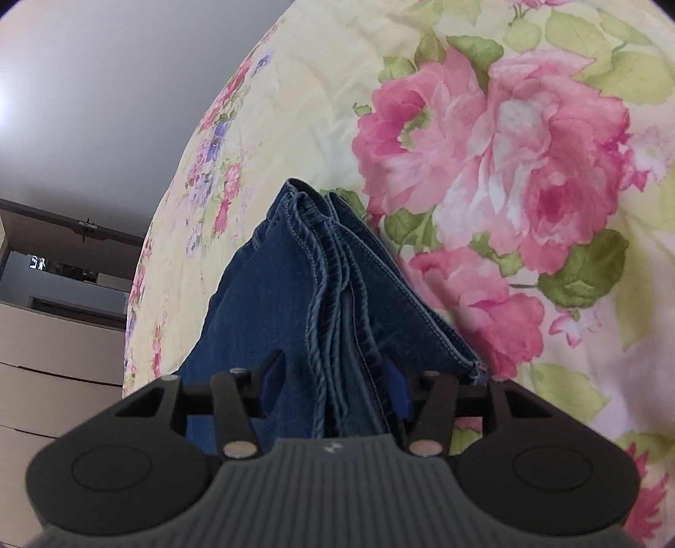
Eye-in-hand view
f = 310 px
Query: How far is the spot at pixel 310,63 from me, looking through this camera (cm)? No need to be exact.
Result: 34 cm
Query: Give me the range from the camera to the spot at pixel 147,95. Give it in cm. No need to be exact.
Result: 146 cm
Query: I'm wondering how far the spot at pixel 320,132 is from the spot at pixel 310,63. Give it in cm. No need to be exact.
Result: 15 cm
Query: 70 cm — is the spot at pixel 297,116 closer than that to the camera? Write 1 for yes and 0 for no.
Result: 1
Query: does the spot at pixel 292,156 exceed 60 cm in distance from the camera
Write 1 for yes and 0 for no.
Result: 0
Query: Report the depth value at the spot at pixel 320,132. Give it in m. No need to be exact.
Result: 0.28 m
